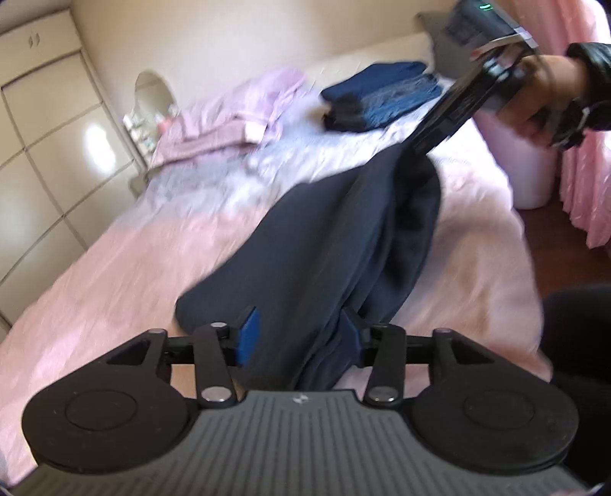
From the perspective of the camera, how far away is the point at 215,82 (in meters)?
1.438

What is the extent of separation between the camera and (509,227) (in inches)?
10.45

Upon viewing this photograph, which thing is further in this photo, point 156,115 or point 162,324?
point 156,115

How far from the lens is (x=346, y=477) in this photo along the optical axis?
0.038 meters

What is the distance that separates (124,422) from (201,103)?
4.430 feet

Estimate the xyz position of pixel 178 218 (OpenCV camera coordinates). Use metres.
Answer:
(-0.367, -0.095, 0.794)

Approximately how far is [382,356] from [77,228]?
231.2 cm

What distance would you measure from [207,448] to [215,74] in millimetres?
1802

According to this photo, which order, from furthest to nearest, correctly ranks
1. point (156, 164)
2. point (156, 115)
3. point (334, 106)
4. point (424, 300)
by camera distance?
1. point (156, 115)
2. point (156, 164)
3. point (334, 106)
4. point (424, 300)

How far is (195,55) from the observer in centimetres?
134.7

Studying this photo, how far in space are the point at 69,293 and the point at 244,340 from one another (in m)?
1.033

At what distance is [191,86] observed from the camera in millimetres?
1495

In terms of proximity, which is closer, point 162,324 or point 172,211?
point 162,324

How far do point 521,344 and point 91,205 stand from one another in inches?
94.99

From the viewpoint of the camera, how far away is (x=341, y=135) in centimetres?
78.3

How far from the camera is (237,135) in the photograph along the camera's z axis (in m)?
0.956

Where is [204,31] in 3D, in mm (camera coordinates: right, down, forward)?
(-565, -1274, 1227)

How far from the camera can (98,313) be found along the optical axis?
555 mm

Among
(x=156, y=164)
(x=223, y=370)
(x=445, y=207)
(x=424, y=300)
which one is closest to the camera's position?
(x=223, y=370)

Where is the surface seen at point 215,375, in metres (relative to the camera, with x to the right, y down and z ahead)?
(-0.023, 0.034, 0.069)

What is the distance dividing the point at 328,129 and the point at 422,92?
32.9 cm

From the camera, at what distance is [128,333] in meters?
0.433

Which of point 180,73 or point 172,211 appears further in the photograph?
point 180,73
